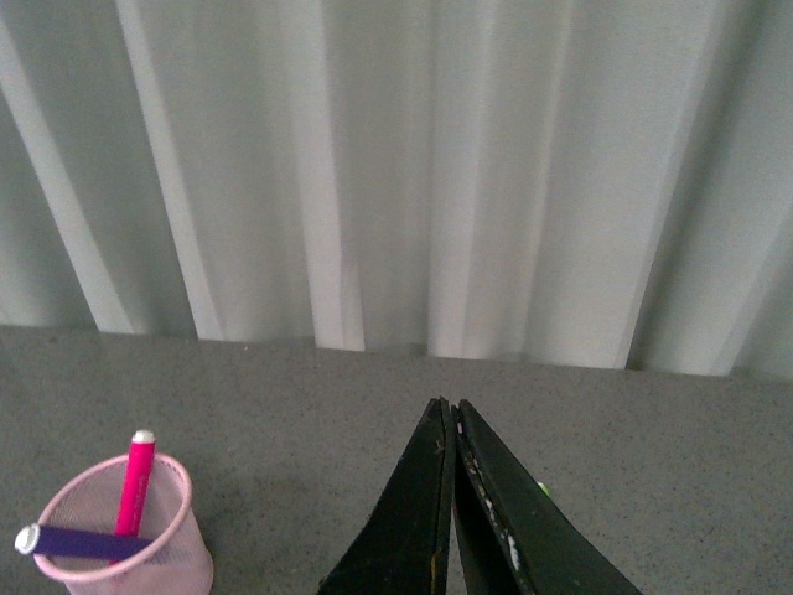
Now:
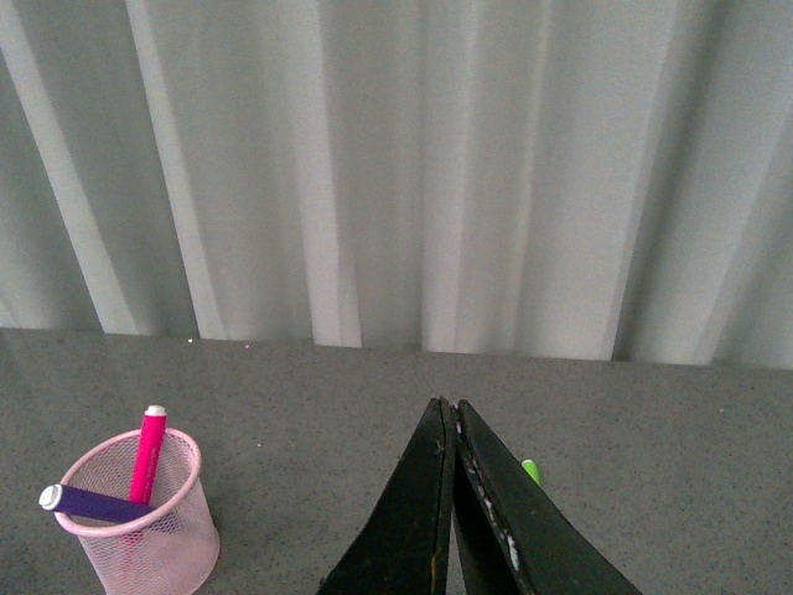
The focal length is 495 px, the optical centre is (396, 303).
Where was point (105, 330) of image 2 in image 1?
[100, 328]
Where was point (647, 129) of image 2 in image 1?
[675, 130]
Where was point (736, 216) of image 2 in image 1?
[767, 223]
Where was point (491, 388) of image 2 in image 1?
[499, 399]
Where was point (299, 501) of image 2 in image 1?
[297, 523]
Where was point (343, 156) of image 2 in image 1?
[347, 154]
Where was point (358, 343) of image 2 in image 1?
[361, 347]
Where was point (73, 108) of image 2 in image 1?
[59, 99]
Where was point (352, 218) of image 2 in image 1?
[356, 219]
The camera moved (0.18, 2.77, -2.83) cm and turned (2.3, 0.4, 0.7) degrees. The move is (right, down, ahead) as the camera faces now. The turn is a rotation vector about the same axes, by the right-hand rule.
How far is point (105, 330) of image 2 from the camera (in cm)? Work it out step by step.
Match in image 1: (100, 328)
Lens distortion: small
With the camera's turn undone = (100, 328) rotated by (-2.3, -0.4, -0.7) degrees = (95, 352)
Parallax in y = 352 - 330 = 22 px
Pixels from centre = 352 - 303 = 49 px
Depth = (focal length * move down - pixels from centre * move ahead) / parallax = (495 * 2.77 - 49 * (-2.83)) / 22 = (1371.15 - (-138.67)) / 22 = 1509.82 / 22 = 68.6 cm
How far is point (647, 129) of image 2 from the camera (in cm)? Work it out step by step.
Match in image 1: (675, 130)
Lens distortion: small
With the camera's turn undone = (675, 130) rotated by (-2.3, -0.4, -0.7) degrees = (665, 149)
Parallax in y = 149 - 129 = 20 px
Pixels from centre = 149 - 303 = -154 px
Depth = (focal length * move down - pixels from centre * move ahead) / parallax = (495 * 2.77 - (-154) * (-2.83)) / 20 = (1371.15 - 435.82) / 20 = 935.33 / 20 = 46.8 cm
